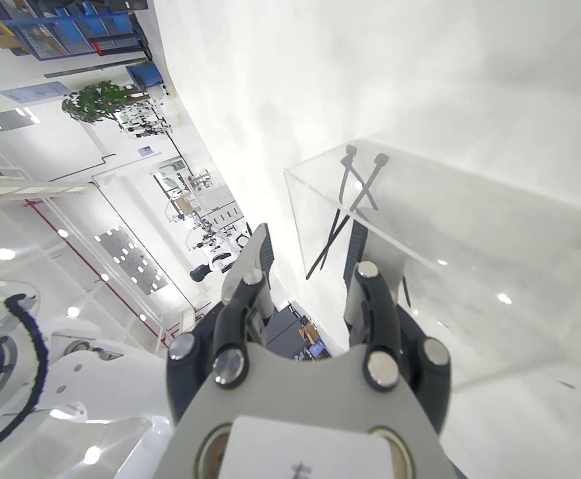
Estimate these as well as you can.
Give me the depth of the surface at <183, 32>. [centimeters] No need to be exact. 24 cm
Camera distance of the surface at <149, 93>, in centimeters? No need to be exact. 457 cm
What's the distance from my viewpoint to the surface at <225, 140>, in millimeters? 314 mm
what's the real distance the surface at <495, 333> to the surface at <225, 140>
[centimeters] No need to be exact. 36 cm
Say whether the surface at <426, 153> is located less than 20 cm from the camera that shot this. yes
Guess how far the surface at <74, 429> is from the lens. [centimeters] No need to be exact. 455 cm
